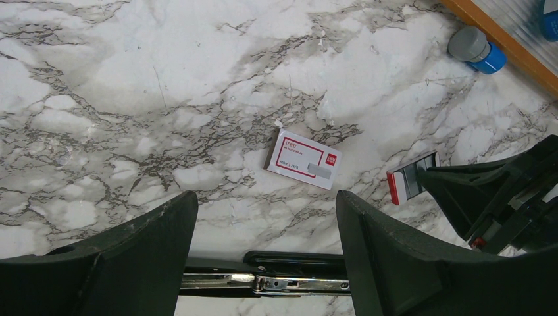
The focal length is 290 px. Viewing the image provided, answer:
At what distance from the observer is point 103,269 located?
0.222 ft

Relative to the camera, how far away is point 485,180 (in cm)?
22.4

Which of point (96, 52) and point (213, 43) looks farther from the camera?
point (213, 43)

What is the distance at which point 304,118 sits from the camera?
26.8cm

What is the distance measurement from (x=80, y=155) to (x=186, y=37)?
0.119 meters

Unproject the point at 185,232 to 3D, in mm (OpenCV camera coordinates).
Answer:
(-43, 32, 128)

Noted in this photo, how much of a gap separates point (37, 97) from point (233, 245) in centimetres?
18.3

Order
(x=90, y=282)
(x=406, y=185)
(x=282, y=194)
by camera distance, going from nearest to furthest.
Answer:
(x=90, y=282) → (x=282, y=194) → (x=406, y=185)

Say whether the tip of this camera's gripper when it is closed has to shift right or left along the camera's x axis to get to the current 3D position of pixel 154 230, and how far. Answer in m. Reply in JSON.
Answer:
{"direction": "left", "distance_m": 0.036}

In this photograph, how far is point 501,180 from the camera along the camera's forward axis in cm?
21.5

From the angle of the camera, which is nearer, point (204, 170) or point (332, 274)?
point (204, 170)

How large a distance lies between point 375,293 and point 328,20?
247 millimetres

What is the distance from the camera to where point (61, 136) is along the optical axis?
20.0 cm

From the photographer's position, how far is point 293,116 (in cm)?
26.3

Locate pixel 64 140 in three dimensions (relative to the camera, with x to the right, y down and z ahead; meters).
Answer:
(-0.155, -0.015, 0.201)

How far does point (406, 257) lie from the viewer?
0.230ft

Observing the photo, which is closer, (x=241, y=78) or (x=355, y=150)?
(x=241, y=78)

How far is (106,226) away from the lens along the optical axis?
0.712 ft

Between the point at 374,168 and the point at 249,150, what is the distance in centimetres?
13.9

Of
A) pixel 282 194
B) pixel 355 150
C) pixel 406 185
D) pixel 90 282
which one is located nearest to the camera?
pixel 90 282

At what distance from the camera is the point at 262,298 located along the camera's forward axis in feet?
0.897

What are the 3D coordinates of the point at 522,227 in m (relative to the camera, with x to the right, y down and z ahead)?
(0.171, 0.047, 0.200)

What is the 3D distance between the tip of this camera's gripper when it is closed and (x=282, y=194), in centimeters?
12.0

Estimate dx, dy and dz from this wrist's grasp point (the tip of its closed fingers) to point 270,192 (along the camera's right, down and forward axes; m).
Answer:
(-0.003, 0.010, 0.114)

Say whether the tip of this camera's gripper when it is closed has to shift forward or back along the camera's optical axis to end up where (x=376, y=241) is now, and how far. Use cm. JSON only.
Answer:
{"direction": "back", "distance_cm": 5.7}

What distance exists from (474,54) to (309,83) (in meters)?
0.193

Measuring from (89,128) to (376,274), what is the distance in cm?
21.4
